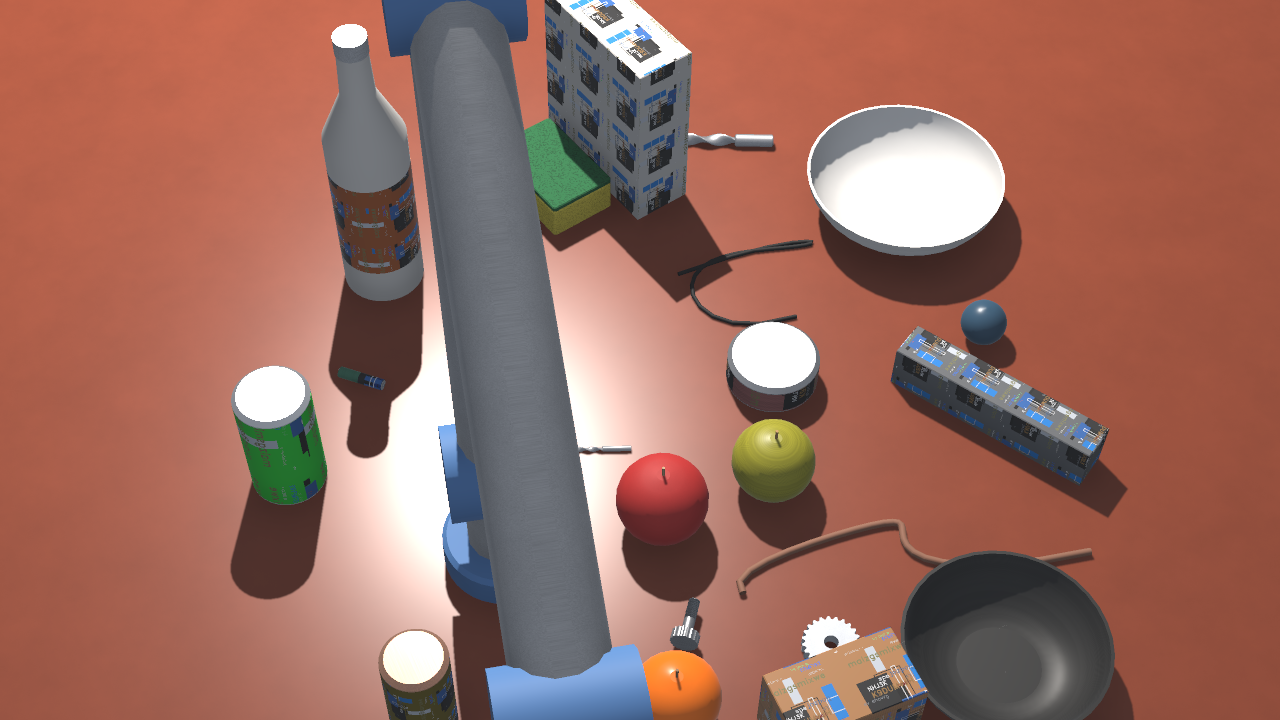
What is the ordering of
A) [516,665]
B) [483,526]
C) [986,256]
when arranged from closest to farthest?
[516,665], [483,526], [986,256]

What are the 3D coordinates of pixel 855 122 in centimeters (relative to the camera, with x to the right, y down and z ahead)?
(21.9, -24.1, 183.2)

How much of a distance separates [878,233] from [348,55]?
0.57 metres

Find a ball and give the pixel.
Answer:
(983, 322)

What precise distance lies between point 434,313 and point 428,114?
635 mm

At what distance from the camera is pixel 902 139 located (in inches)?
72.70

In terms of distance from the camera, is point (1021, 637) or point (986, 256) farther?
point (986, 256)

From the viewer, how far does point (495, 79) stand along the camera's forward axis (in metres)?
1.10

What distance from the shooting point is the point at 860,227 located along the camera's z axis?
5.881 feet

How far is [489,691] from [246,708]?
1.728 ft

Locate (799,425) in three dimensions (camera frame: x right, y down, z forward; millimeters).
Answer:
(145, 60, 1648)

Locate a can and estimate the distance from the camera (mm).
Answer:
[280,434], 1502 mm

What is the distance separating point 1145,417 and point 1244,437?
89 mm

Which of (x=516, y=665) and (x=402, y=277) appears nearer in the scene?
(x=516, y=665)

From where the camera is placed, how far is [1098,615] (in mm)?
1480

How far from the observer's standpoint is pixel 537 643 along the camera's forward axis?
101.5 centimetres

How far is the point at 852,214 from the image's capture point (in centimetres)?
180.4

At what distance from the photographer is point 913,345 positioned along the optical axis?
1.65 meters

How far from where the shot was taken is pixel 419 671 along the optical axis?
4.389ft
